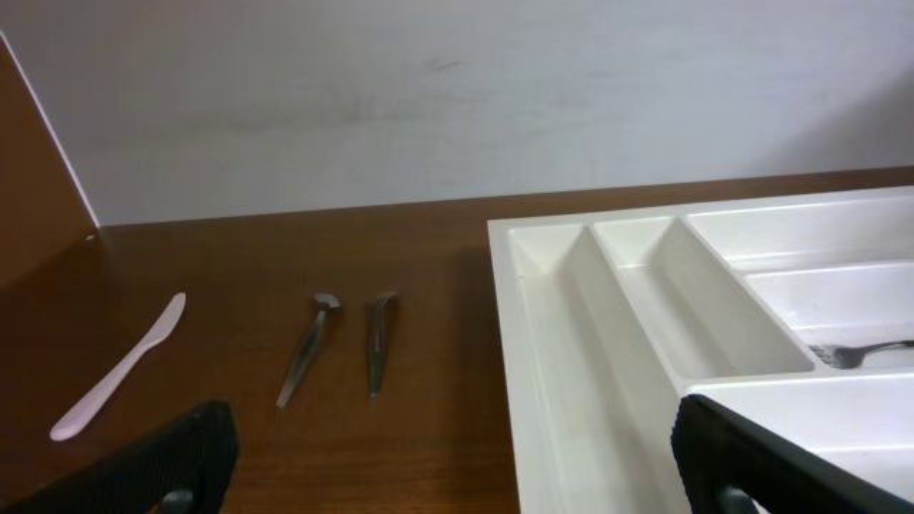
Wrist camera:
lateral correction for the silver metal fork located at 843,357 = right
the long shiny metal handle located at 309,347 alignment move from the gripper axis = left 12.4 cm, then down 16.2 cm
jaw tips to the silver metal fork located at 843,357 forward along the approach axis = 18.9 cm
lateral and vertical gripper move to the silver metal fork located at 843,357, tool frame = right 27.0 cm, then down 13.2 cm
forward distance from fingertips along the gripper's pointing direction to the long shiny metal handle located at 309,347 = 24.0 cm
